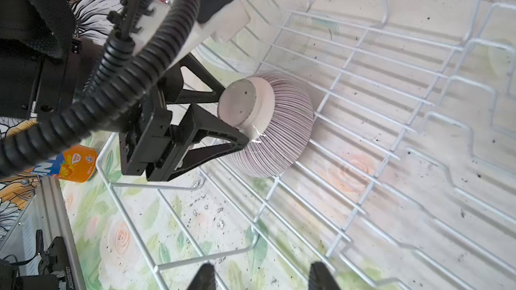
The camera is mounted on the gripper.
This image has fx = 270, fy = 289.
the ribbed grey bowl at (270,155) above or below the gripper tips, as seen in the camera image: above
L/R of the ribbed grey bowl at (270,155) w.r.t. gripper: right
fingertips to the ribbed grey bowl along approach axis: 16 centimeters
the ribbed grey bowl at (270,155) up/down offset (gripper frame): 6 centimeters down
